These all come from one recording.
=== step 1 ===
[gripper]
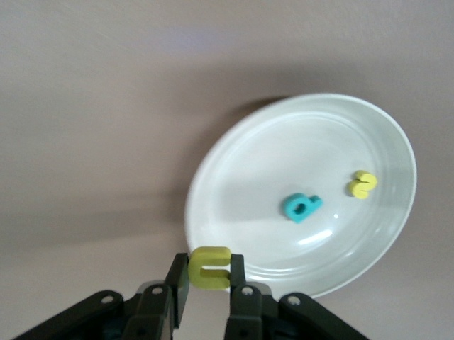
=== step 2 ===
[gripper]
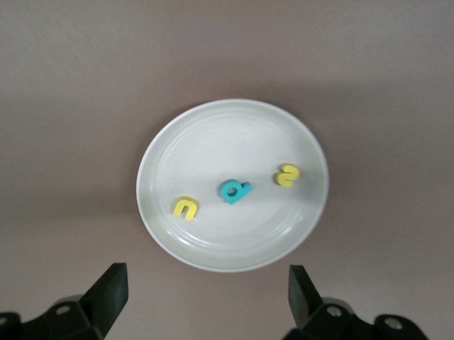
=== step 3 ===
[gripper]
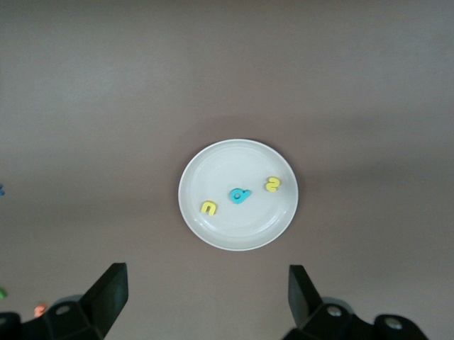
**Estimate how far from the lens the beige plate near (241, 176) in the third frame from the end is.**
~0.230m

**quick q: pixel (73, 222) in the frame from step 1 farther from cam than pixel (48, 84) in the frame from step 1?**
Yes

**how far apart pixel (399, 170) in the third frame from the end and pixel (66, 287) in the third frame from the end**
~0.317m

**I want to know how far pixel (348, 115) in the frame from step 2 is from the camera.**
~0.290m

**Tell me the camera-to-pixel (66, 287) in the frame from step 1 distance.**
~0.250m

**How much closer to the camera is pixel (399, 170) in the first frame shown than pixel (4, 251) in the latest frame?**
0.292m

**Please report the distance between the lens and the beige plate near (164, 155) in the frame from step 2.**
~0.281m

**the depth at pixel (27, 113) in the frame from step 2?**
~0.265m

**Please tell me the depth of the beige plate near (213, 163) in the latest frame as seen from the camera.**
~0.464m

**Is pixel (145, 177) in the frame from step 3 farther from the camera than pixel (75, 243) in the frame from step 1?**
Yes

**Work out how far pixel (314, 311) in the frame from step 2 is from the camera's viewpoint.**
~0.110m

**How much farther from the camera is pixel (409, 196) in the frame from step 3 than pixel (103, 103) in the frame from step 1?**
0.277m

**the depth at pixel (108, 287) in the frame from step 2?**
~0.125m

